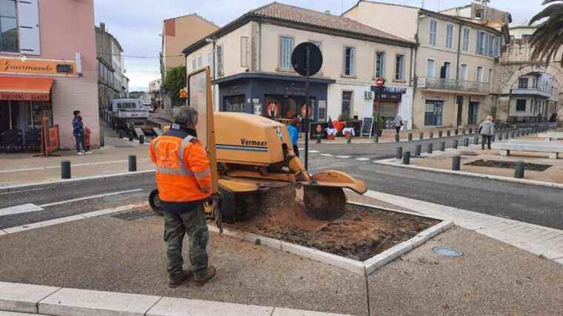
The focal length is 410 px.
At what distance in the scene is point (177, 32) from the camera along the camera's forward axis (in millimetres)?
44188

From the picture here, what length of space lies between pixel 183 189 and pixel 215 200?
3.47ft

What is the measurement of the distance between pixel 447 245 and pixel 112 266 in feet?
12.2

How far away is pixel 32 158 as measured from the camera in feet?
42.6

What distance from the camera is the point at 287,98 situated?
2622cm

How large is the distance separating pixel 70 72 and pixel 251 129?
12.7m

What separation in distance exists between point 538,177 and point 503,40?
36169mm

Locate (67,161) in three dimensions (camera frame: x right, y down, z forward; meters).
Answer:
(-4.89, 0.08, 9.29)

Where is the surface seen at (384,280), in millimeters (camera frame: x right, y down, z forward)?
(957, 1132, 3773)

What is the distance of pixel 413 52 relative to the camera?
30766mm

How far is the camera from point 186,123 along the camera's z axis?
11.9ft

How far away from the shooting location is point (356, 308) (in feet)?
10.7

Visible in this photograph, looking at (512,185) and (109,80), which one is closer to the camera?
(512,185)

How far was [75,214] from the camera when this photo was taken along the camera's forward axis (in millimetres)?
6254

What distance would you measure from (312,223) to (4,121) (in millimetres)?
14720

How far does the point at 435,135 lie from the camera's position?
26078mm

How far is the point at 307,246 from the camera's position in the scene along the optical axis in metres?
4.49

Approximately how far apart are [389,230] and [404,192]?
10.7ft

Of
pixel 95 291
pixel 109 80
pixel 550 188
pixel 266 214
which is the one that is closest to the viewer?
pixel 95 291

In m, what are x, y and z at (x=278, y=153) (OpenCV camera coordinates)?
(-0.03, -0.06, 5.14)

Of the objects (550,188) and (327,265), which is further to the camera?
(550,188)

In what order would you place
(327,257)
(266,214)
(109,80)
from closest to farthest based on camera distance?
(327,257)
(266,214)
(109,80)

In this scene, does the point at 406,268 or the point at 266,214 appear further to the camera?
the point at 266,214
